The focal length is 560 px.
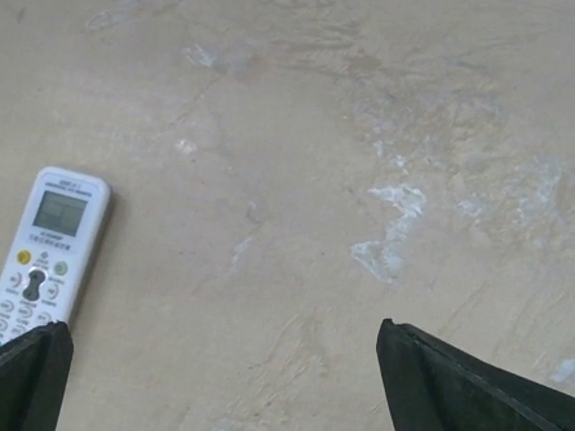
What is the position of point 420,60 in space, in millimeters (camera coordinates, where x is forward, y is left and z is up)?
(361, -82, 97)

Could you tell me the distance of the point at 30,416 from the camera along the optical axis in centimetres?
11.2

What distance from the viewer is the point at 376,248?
0.335 m

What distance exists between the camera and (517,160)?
0.343 m

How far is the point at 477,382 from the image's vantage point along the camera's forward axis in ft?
0.323

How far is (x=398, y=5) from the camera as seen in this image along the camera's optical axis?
0.371m

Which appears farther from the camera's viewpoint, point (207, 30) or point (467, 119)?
point (207, 30)

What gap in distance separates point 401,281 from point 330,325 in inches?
1.89

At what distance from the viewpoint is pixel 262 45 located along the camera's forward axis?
370mm

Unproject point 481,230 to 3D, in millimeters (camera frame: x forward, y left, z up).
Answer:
(334, -110, -9)

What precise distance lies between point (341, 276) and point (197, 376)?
0.336 feet

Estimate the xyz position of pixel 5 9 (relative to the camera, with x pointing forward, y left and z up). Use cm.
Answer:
(38.8, 20.4, 14.9)

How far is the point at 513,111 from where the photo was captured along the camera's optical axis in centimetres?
35.0

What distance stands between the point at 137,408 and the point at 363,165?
0.647 feet

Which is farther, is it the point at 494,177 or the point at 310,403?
the point at 494,177

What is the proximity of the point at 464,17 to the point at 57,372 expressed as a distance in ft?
1.085

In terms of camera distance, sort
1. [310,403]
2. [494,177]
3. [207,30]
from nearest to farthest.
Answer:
[310,403] < [494,177] < [207,30]

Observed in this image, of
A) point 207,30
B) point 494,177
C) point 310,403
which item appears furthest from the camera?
point 207,30

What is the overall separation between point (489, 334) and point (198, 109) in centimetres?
22.0

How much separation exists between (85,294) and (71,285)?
23mm

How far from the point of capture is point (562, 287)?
1.065 feet

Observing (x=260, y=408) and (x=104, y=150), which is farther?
(x=104, y=150)

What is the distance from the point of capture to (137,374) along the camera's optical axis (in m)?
0.324
